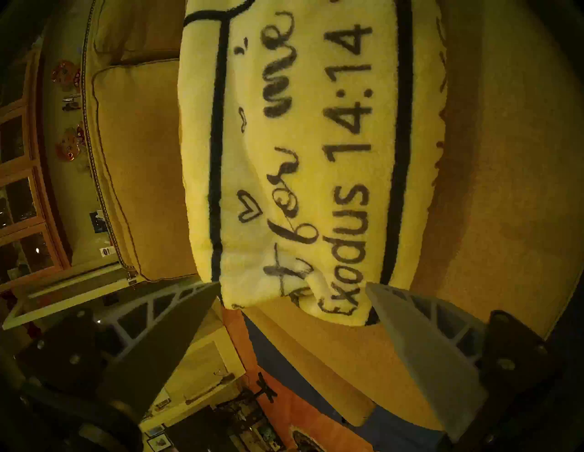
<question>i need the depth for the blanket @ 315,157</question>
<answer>Approx. 15.6cm.</answer>
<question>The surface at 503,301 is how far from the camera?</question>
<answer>Approx. 15.5cm.</answer>
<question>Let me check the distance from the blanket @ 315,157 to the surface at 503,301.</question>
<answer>Approx. 19.7cm.</answer>
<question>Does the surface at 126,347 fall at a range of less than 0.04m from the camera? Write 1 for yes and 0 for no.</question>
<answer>0</answer>
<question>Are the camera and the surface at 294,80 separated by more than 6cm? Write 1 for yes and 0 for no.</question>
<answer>1</answer>
